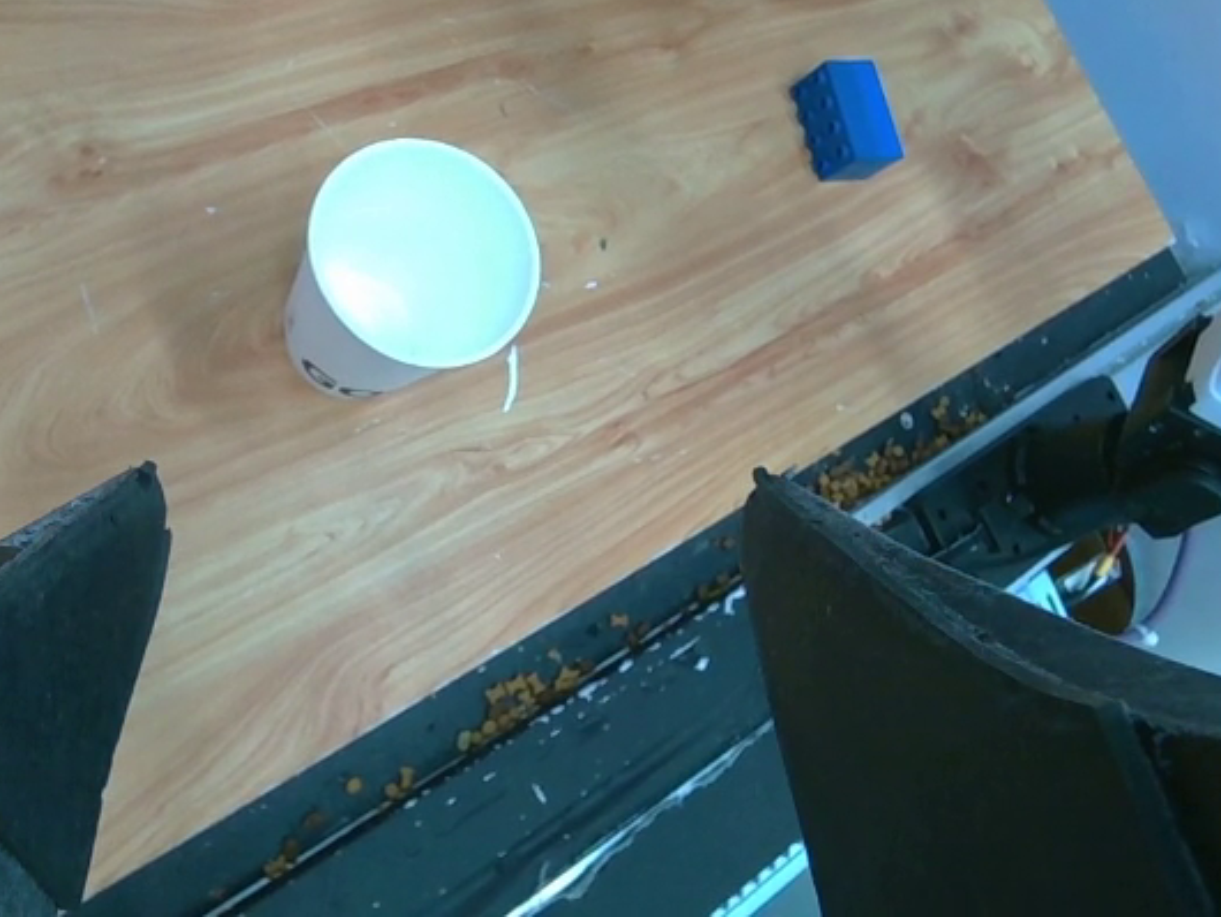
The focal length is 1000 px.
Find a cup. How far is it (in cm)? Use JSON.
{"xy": [413, 293], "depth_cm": 35.8}
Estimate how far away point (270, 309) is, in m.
0.450
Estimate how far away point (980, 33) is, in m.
0.695
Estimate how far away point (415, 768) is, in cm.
43.7
